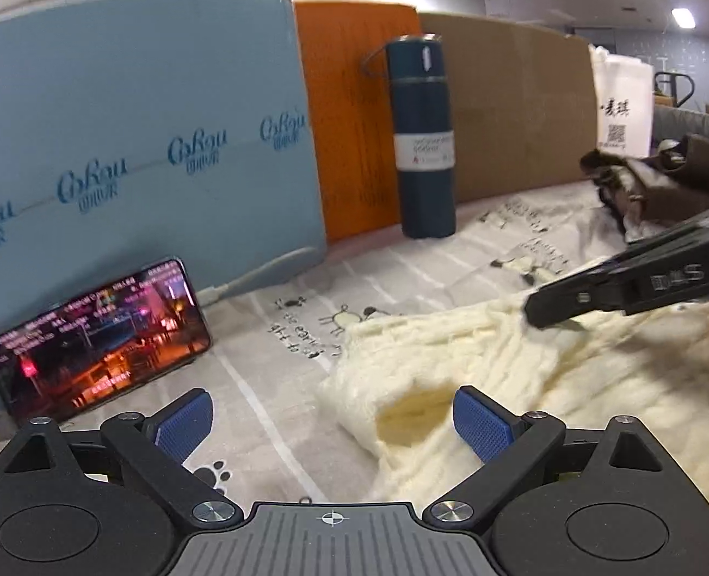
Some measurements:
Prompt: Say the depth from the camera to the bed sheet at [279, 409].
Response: 204 millimeters

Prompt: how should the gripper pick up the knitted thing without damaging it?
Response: pinch a thick fold of the knit gently and lift slowly so the yarn doesn't snag or stretch.

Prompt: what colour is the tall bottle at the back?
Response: dark blue with a white label

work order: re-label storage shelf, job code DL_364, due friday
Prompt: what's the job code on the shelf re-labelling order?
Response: the job code is DL_364.

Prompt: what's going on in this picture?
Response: a gripper is reaching over a table with a cream knitted garment on it, with a lit phone, a dark bottle and some big boxes or boards behind.

